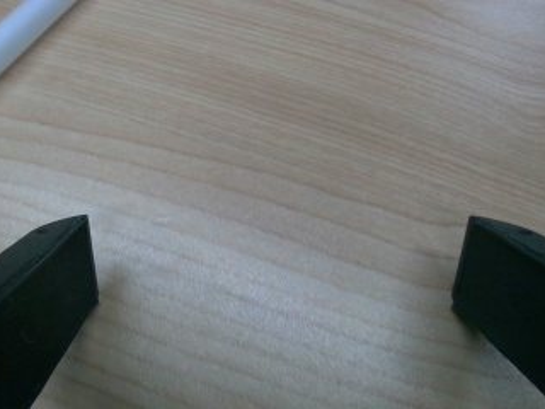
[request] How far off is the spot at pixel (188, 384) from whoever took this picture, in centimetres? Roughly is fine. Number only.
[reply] 9
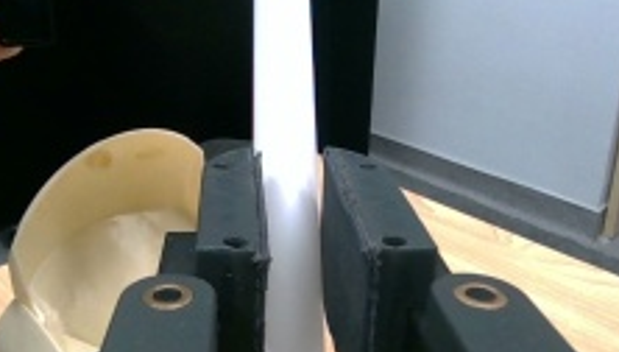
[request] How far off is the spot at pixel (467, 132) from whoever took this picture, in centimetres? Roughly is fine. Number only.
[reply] 184
